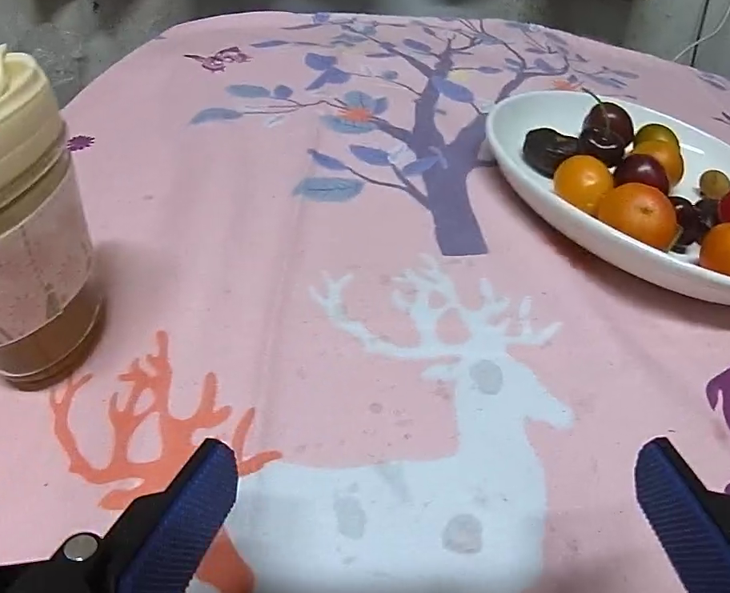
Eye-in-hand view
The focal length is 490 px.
<question>How far away does pixel <93, 15> sit from the point where this was shot?</question>
<answer>92 centimeters.</answer>
<question>How far away does pixel <370, 195> sit from the point where this was shot?</question>
<answer>28 centimeters.</answer>
<question>How far away does pixel <519, 454> sit from the point where this was shot?</question>
<answer>16 centimeters.</answer>
<question>How far away does pixel <533, 286> sit from the point where this was shot?</question>
<answer>22 centimeters.</answer>
